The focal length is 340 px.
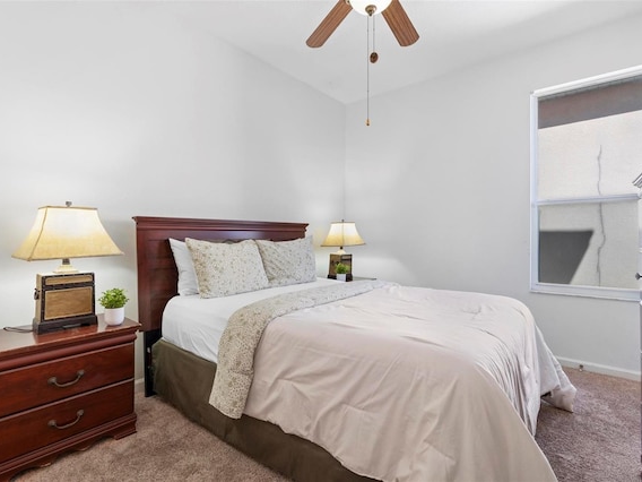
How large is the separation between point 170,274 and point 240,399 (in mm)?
1301

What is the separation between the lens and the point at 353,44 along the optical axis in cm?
310

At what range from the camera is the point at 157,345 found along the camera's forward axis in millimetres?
2322

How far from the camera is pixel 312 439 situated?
1.41 m

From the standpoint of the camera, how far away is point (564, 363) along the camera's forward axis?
3.03 meters

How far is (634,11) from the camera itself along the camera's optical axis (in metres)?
2.68

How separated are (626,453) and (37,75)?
3.93 metres

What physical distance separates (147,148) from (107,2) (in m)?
0.99

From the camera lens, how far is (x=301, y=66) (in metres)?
3.52

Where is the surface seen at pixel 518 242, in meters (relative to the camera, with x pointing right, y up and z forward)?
(1.88, -0.02, 3.26)

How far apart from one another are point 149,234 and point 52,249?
0.75 m

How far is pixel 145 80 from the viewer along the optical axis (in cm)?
255

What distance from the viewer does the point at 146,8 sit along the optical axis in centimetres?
255

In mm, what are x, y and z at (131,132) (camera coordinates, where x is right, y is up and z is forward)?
(-1384, 788, 2475)

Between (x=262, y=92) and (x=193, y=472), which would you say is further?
(x=262, y=92)

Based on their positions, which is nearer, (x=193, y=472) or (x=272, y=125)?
(x=193, y=472)

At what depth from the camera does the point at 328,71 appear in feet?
11.9

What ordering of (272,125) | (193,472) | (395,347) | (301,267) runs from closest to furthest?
(395,347)
(193,472)
(301,267)
(272,125)

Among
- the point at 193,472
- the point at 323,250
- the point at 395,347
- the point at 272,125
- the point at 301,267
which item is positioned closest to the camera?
the point at 395,347

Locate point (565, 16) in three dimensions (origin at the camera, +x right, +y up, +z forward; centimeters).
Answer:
(195, 179, 272)

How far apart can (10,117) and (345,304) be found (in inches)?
87.6

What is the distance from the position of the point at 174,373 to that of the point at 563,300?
325cm

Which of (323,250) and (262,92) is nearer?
(262,92)
